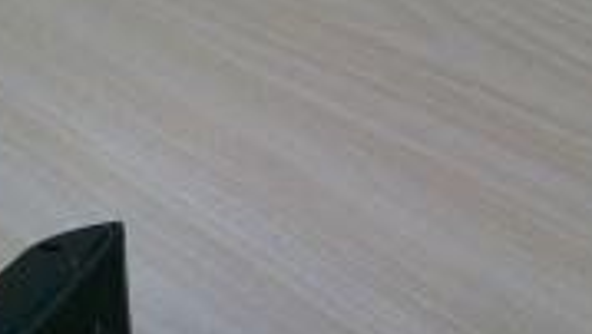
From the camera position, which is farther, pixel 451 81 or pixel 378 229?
pixel 451 81

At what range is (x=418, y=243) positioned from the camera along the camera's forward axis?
0.550ft

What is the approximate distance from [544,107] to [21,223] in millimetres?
143

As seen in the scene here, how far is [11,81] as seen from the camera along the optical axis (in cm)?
20.0

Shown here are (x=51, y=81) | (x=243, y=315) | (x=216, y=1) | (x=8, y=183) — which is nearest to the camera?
(x=243, y=315)

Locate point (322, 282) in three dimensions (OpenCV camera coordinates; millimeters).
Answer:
(6, 26, 159)

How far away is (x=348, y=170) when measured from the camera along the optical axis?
0.601ft

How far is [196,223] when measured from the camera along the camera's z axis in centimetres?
16.9

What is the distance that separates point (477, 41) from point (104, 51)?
0.372ft

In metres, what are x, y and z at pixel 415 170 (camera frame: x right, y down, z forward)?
(0.031, 0.001, 0.185)

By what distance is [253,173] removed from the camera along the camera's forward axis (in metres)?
0.181

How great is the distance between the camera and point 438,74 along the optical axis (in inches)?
8.37

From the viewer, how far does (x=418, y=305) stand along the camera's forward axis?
15.5 cm

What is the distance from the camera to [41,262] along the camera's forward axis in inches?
3.35

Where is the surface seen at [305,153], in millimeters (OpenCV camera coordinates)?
(3, -3, 187)

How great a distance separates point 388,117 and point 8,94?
4.01 inches

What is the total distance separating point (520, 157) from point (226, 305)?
9.0cm

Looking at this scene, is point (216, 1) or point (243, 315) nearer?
point (243, 315)

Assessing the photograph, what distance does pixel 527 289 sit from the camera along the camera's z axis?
0.160 meters

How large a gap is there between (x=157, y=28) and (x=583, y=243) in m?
0.136

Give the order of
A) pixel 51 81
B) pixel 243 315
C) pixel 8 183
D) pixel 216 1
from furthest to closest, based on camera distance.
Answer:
pixel 216 1 → pixel 51 81 → pixel 8 183 → pixel 243 315
